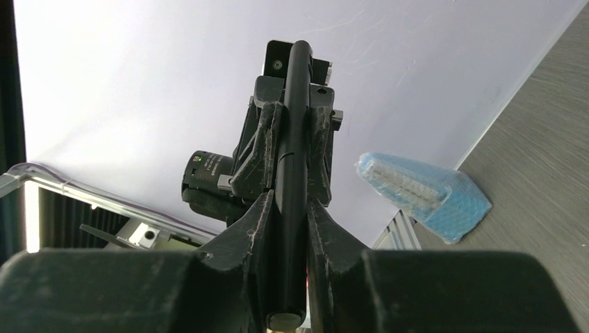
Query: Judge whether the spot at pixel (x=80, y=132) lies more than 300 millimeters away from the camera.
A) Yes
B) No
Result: A
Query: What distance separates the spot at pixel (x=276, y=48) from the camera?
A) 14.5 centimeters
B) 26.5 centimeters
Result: B
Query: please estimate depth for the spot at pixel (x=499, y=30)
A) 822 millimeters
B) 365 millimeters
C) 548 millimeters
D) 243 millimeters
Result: C
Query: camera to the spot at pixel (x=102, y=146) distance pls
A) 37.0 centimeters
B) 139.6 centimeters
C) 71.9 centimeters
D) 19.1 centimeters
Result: C
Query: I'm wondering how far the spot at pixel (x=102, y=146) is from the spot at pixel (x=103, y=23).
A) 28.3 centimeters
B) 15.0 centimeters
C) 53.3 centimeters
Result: A
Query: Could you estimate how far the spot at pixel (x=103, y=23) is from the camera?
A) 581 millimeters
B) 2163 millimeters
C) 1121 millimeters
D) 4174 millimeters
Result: A
